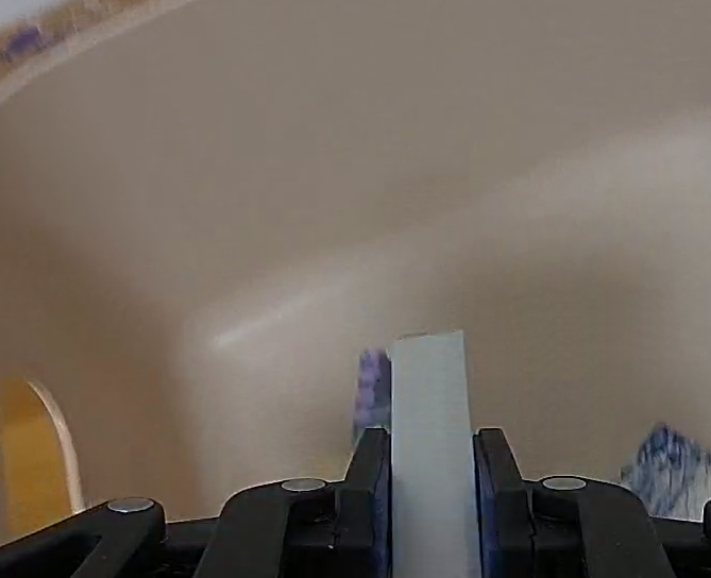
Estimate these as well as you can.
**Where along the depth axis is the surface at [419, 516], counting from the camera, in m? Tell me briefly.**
The camera is separated from the surface at [419, 516] by 0.125 m.

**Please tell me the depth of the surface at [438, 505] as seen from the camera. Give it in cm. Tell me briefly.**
The distance from the camera to the surface at [438, 505] is 12.6 cm.

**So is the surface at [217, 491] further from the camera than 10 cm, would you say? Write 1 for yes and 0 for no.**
1

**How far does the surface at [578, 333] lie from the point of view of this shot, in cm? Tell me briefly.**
The surface at [578, 333] is at a depth of 24.3 cm.

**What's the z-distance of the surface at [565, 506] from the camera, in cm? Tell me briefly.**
In this image, the depth of the surface at [565, 506] is roughly 10.0 cm.

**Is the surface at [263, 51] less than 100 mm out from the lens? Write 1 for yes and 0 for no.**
0

